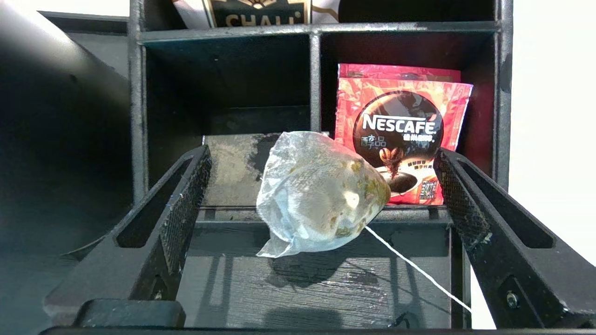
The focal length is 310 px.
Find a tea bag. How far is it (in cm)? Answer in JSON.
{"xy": [323, 193], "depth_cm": 10.5}
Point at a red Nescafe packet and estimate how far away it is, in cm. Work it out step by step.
Pixel: (402, 103)
Endpoints: (335, 131), (457, 138)
Span in the image = sqrt((457 - 335)^2 + (138 - 131)^2) = 122 px
Physical span ≈ 6.3 cm
Depth = focal length * physical span / span in the image = 310 * 6.3 / 122 = 16.0 cm
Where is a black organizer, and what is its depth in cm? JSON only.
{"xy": [234, 85], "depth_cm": 17.2}
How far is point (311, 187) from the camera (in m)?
0.10
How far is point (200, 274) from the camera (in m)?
0.19
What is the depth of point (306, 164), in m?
0.11
